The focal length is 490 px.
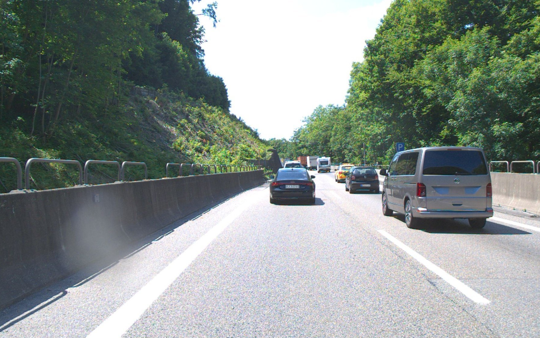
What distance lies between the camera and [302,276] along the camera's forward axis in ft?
22.2

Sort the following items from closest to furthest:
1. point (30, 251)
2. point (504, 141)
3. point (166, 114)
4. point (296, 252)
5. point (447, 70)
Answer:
point (30, 251)
point (296, 252)
point (504, 141)
point (447, 70)
point (166, 114)

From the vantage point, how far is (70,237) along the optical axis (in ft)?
23.8

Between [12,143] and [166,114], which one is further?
[166,114]

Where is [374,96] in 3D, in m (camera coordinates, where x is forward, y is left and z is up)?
(50.18, -10.73, 7.10)

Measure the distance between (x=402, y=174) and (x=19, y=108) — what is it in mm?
38419

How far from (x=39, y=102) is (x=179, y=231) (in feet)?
101

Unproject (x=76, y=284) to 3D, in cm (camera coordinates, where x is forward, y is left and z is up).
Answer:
(636, 248, -141)

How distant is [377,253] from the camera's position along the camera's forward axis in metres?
8.61

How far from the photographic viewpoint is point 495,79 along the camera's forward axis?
3130 cm

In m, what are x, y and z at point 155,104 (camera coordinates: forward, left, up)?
(65.63, 15.27, 8.22)

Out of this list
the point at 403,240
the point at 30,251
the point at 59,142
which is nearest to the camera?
the point at 30,251

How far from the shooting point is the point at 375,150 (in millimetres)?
72645

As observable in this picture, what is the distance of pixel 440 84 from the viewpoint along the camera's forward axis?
119ft

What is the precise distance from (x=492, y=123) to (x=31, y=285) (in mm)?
30076

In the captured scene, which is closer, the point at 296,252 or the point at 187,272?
the point at 187,272

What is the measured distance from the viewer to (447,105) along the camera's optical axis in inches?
1401

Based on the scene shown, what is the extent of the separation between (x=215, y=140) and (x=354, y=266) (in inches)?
2425

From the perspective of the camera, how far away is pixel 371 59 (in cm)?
4948

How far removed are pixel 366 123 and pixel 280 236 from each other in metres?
59.4

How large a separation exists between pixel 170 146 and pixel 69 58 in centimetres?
1364

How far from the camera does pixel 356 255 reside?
334 inches

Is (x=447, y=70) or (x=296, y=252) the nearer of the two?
(x=296, y=252)
